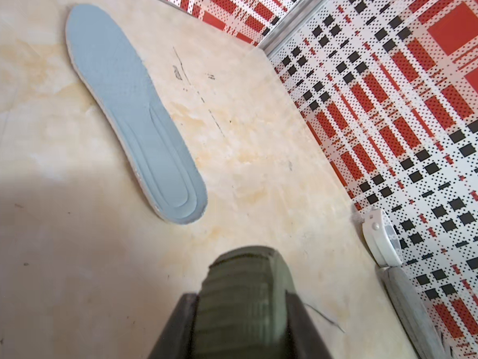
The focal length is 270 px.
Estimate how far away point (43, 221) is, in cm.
16.8
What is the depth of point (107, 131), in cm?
23.5
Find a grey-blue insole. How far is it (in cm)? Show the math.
Location: (106, 60)
Opposite edges: (75, 6), (194, 220)
Size in the image = √((194 − 75)² + (220 − 6)²) = 245 px
Physical size ≈ 23.2 cm
Depth = focal length × physical size / size in the image = 270 × 23.2 / 245 = 25.6 cm
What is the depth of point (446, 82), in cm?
54.6
